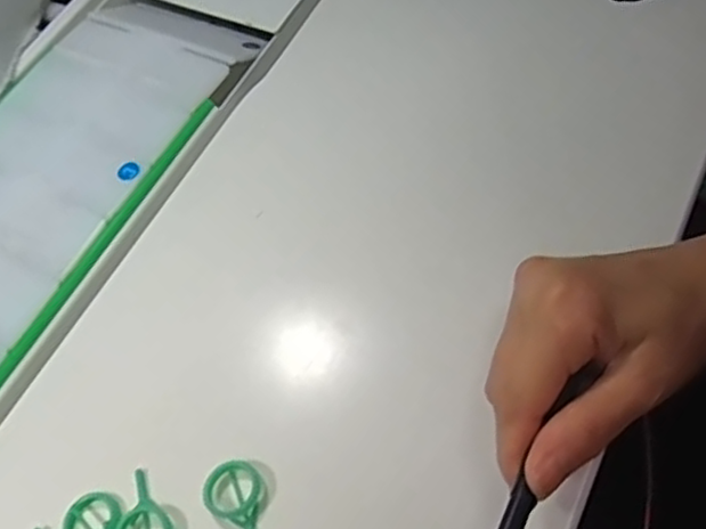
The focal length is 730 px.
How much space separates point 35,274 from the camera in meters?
0.387

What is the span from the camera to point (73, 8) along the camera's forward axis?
19.32 inches

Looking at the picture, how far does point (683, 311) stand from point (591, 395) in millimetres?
46

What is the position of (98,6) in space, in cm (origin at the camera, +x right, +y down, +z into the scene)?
(-16.2, -16.8, 48.7)

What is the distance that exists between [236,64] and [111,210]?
115 mm

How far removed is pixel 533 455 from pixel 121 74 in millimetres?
326

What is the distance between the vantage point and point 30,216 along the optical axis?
406 mm

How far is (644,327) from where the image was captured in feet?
0.832

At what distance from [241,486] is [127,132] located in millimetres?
208

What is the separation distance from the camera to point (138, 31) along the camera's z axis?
0.460 m

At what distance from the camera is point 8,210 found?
410mm

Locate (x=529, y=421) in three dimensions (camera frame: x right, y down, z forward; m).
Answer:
(0.065, 0.057, 0.262)

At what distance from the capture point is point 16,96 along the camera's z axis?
45.1cm

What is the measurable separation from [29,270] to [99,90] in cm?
11.7

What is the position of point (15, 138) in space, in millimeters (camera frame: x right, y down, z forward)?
(-188, -72, 434)

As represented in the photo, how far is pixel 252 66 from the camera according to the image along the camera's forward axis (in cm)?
44.1

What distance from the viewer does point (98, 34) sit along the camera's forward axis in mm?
463
